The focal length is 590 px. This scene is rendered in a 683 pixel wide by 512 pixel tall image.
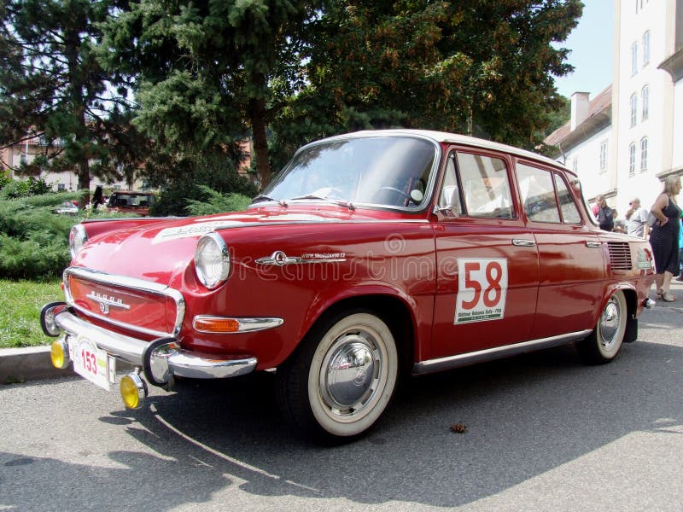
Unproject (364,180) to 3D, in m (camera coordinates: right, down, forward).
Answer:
(0.15, -0.49, 3.79)

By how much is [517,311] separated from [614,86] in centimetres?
3436

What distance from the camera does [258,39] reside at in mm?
11625

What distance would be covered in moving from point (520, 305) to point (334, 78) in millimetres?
10736

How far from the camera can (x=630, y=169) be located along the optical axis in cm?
3108

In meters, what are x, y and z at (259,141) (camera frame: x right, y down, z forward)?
(-1.96, -2.76, 14.12)

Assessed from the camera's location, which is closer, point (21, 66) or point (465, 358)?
point (465, 358)

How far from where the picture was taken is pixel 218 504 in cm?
248

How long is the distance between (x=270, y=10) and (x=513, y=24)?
26.8ft

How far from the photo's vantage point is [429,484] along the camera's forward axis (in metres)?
2.73

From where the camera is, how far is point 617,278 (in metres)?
5.01

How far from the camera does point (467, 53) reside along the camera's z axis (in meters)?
15.8

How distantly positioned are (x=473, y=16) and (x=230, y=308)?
1543cm

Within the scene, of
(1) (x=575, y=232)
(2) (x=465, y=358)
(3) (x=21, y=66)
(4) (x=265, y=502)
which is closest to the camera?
(4) (x=265, y=502)

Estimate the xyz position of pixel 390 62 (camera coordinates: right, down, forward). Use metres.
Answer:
(1.13, -4.44, 13.47)

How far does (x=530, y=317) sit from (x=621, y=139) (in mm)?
32412

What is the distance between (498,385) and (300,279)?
232cm

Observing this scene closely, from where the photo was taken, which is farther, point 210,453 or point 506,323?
point 506,323

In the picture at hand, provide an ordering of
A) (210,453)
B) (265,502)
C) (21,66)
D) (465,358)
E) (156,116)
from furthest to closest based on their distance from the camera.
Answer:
(21,66) > (156,116) > (465,358) > (210,453) > (265,502)

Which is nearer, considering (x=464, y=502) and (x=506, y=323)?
(x=464, y=502)

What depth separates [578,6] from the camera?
16.2m

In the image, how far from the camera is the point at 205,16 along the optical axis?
11.7 meters

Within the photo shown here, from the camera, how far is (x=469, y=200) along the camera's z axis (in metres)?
3.85
